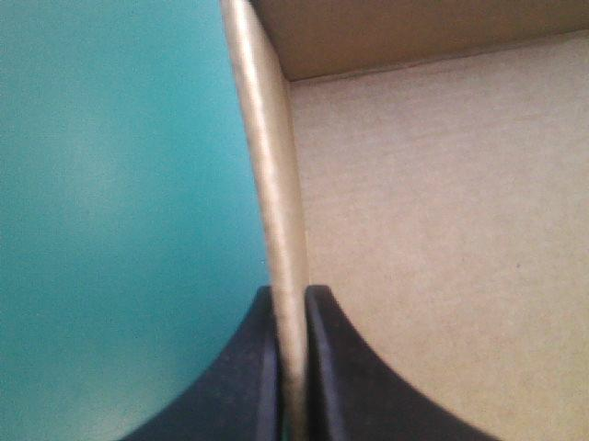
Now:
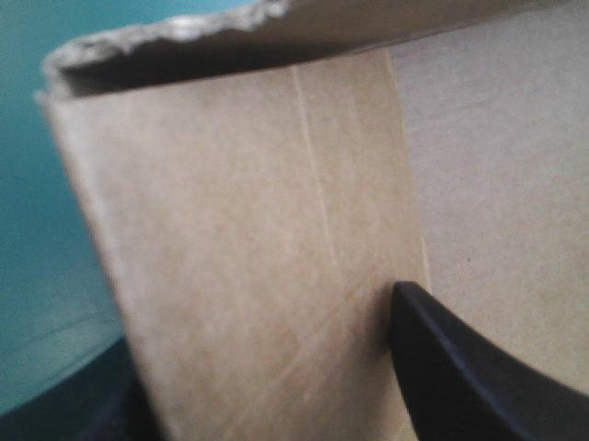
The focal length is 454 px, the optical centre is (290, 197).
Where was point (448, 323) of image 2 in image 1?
on the gripper
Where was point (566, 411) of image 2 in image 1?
on the gripper
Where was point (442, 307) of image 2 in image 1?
on the gripper
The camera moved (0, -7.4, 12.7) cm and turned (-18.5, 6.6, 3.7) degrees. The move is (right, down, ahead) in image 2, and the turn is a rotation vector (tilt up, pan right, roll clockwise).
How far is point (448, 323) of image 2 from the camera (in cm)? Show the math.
Same point in image 1: it moves with the camera, so can't triangulate
Estimated depth: about 9.2 cm
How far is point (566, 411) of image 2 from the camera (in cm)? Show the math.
Same point in image 1: it moves with the camera, so can't triangulate
Estimated depth: about 6.3 cm
